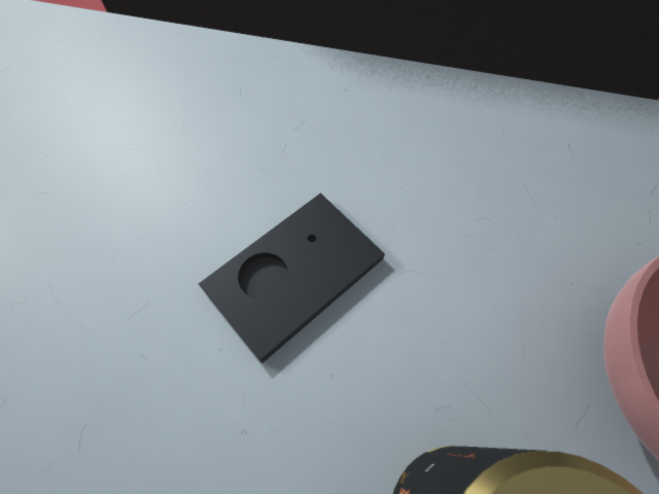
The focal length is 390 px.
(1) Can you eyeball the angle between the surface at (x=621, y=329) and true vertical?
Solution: Roughly 2 degrees
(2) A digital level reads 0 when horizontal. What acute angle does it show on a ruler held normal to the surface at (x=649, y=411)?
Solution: Roughly 0 degrees
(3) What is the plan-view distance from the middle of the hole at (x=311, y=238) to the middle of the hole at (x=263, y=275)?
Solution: Roughly 4.1 centimetres
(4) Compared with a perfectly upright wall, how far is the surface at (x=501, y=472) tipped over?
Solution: Roughly 45 degrees
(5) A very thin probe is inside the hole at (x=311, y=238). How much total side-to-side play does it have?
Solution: Roughly 0.6 centimetres
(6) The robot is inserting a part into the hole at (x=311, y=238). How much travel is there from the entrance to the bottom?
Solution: Roughly 0.4 centimetres
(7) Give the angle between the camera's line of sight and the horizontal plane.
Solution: Roughly 64 degrees
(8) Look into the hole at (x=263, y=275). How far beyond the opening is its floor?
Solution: Roughly 0.7 centimetres
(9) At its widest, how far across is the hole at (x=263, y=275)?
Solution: Roughly 3.2 centimetres
